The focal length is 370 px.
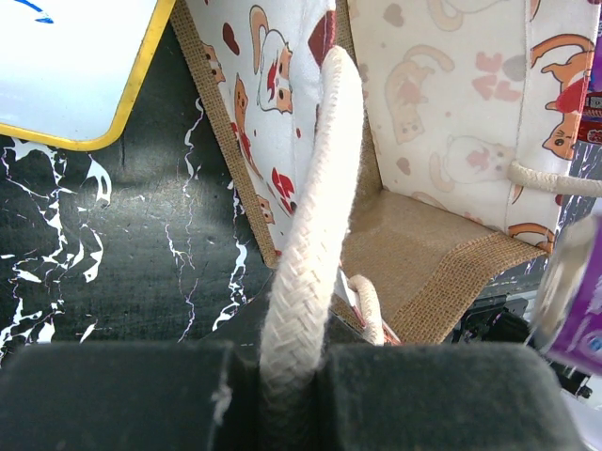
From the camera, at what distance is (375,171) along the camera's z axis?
0.33 meters

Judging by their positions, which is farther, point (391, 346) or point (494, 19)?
point (494, 19)

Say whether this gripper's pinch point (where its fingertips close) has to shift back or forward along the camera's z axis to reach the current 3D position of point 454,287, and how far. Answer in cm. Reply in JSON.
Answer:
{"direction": "forward", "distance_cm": 5.9}

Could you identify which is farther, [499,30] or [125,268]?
[125,268]

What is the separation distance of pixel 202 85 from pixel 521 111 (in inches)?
7.67

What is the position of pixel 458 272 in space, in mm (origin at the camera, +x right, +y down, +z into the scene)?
(96, 26, 215)

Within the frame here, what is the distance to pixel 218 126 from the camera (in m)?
0.24

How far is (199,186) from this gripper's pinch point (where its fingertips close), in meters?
0.13

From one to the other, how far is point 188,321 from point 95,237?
9.8cm

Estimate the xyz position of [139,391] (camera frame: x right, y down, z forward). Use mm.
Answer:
(-13, 14, 31)

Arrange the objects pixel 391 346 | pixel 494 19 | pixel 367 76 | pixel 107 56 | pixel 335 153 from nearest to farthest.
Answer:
pixel 391 346, pixel 335 153, pixel 107 56, pixel 494 19, pixel 367 76

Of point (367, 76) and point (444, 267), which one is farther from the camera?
point (367, 76)

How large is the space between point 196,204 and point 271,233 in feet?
0.20

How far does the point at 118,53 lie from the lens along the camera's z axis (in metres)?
0.15

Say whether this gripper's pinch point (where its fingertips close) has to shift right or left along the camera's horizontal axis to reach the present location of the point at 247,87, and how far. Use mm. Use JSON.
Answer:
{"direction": "left", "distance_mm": 22}

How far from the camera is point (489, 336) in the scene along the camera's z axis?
58.9 cm

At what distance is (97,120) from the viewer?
0.577 feet

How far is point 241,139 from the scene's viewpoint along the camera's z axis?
23.4 centimetres

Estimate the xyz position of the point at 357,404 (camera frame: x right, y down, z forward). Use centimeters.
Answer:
(0.5, 1.5, 3.1)

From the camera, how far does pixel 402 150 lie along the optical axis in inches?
11.53

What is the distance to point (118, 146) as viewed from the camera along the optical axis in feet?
0.71

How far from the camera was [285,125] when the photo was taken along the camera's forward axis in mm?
160

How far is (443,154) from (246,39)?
0.17 meters

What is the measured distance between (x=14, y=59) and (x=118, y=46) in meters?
0.04

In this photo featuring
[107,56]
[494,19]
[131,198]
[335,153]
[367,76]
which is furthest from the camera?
[367,76]

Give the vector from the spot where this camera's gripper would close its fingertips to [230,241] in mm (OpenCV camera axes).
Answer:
(-46, -8, 133)

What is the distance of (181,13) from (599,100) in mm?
406
